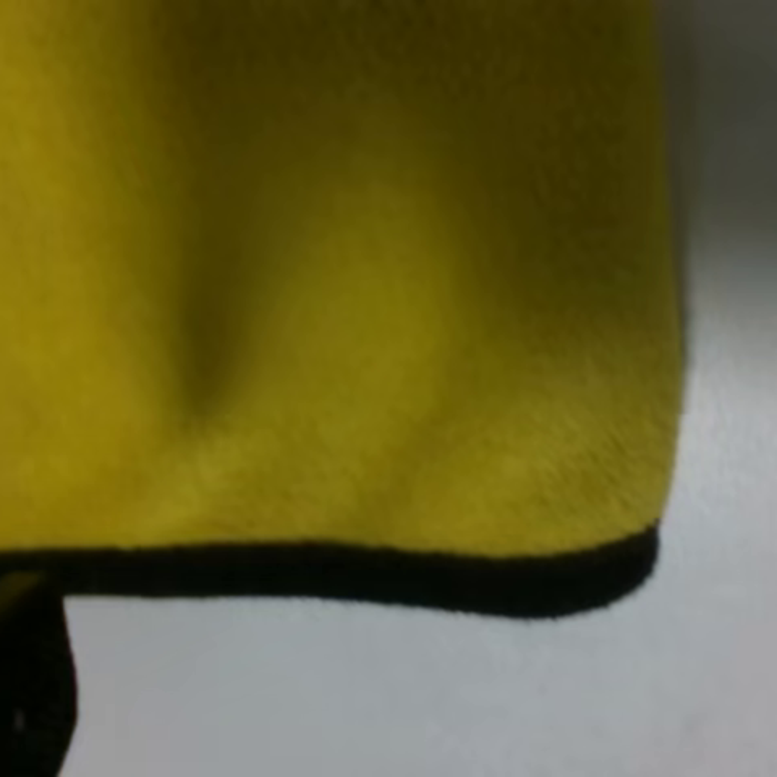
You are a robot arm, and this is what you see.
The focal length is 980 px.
How far are the gripper fingertips from the towel at <314, 573> (cm)? Answer: 6.0 centimeters
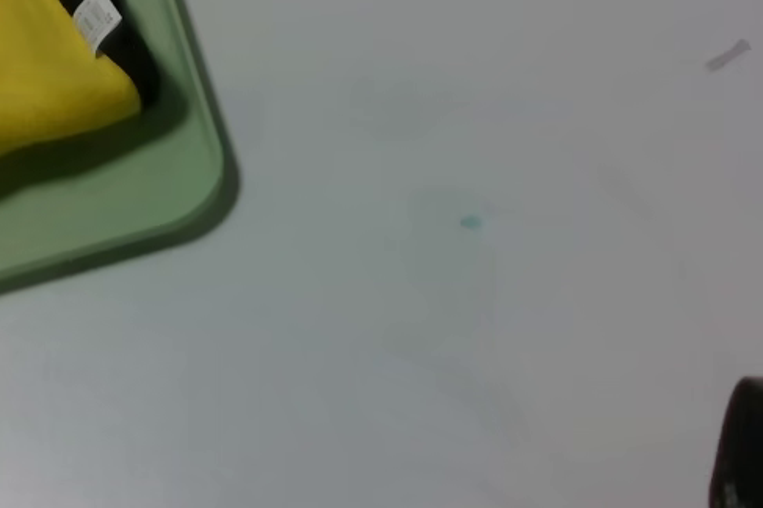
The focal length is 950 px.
How far are the gripper fingertips from the tray at <149, 188> (cm)? Answer: 32.8 centimeters
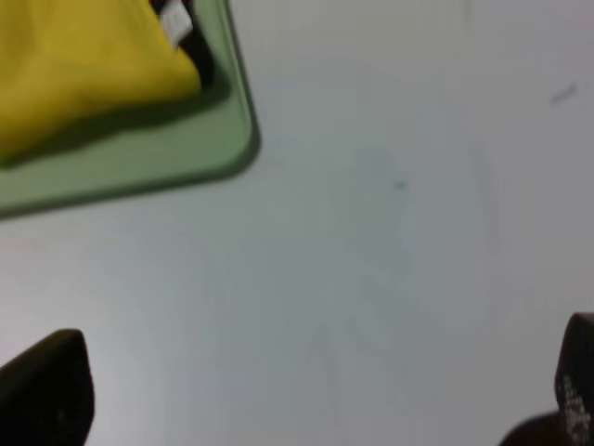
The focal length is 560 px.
How far are the gripper fingertips from the towel at <83, 70> (cm)? Answer: 33.3 centimeters
